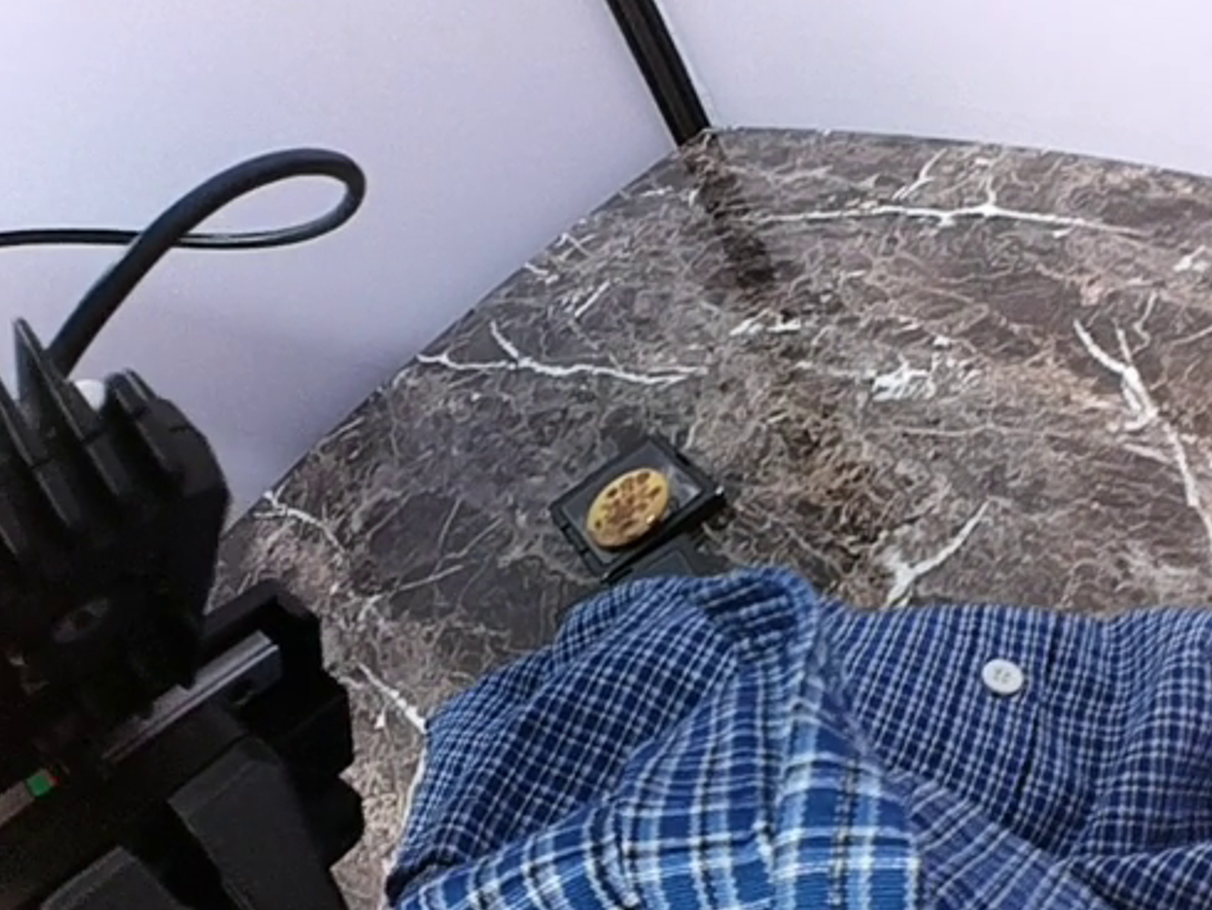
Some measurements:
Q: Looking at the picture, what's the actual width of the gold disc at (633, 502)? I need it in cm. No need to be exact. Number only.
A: 4
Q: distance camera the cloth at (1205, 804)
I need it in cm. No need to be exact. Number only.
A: 20
